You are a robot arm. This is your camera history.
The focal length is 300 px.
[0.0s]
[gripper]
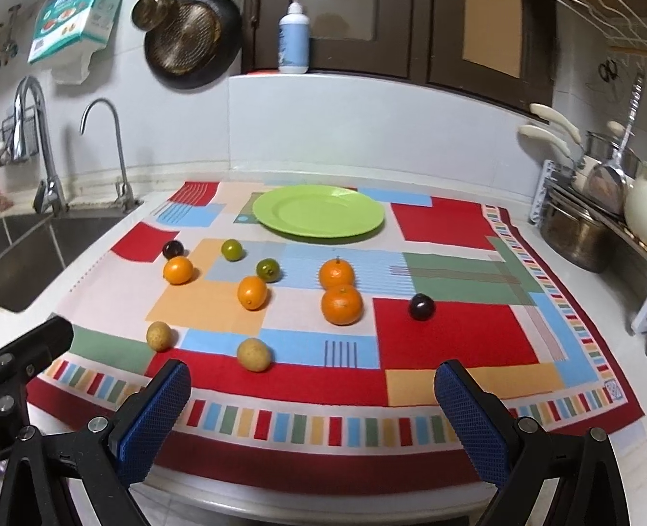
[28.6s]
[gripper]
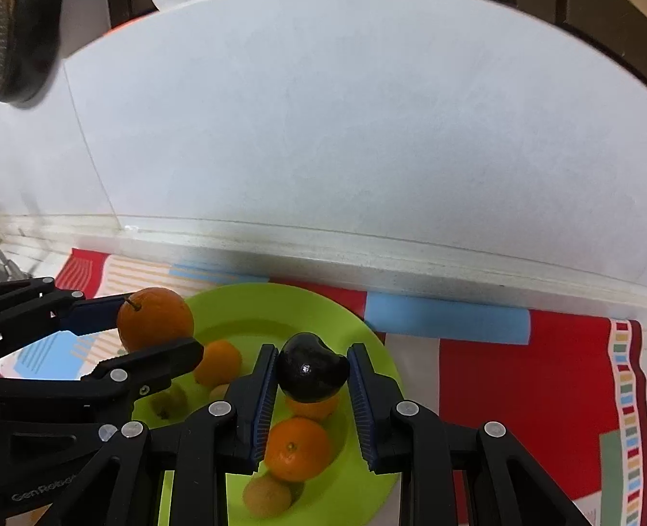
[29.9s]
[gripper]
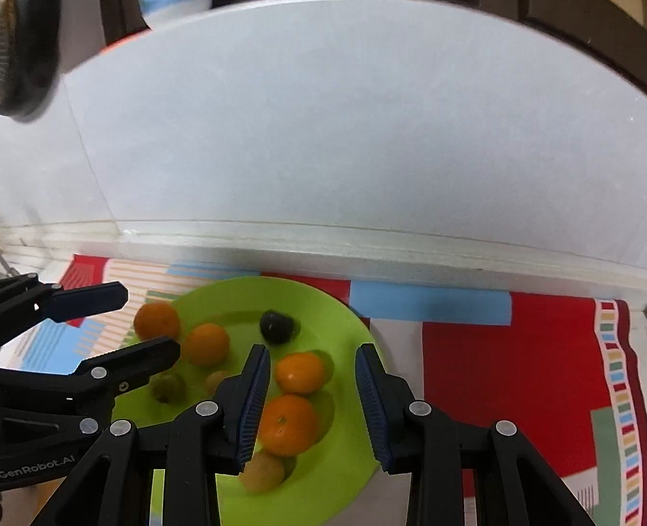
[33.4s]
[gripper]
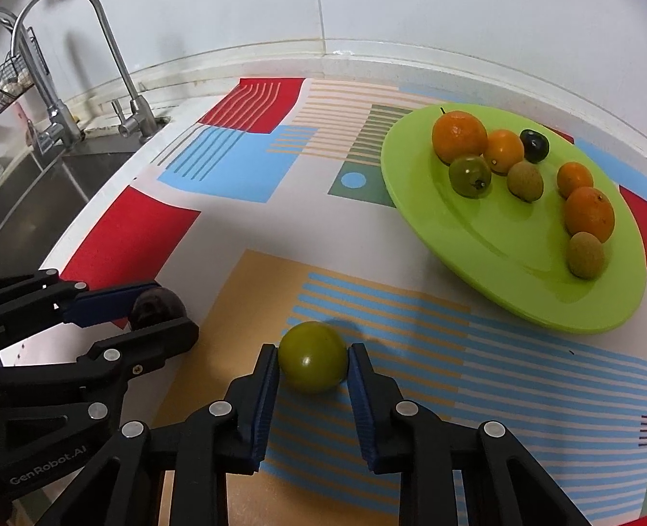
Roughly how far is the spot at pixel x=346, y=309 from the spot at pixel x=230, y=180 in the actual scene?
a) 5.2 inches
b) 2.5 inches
a) 5.2 inches
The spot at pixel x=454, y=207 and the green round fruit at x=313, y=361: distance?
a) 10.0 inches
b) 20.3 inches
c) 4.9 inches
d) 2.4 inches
c) 4.9 inches
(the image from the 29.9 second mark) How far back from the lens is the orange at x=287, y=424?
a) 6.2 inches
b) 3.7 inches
a) 6.2 inches
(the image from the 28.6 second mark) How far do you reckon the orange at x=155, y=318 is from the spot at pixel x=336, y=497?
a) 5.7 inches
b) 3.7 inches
a) 5.7 inches
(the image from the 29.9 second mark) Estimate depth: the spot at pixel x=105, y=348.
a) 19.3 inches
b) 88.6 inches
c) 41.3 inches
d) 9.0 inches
d) 9.0 inches
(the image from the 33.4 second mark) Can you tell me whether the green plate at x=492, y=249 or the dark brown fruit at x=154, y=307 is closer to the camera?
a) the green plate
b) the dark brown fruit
b) the dark brown fruit
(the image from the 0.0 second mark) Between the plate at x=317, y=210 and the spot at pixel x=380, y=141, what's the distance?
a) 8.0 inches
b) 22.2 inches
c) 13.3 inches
a) 8.0 inches
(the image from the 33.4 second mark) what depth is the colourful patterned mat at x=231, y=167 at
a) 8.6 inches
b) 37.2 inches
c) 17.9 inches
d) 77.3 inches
a) 8.6 inches
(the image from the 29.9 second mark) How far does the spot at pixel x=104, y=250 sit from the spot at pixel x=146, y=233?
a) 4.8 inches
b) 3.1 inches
b) 3.1 inches
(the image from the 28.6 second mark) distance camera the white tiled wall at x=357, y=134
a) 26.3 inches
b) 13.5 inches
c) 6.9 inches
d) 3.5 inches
c) 6.9 inches
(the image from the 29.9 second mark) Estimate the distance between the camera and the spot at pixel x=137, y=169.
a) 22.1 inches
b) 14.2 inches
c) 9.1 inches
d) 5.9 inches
c) 9.1 inches
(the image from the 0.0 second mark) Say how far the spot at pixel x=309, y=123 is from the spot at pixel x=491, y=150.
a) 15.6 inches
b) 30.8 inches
a) 15.6 inches
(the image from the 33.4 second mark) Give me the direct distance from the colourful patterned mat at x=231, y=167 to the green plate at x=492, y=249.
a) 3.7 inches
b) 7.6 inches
b) 7.6 inches
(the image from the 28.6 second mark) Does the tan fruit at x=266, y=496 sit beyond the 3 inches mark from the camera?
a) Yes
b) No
a) Yes
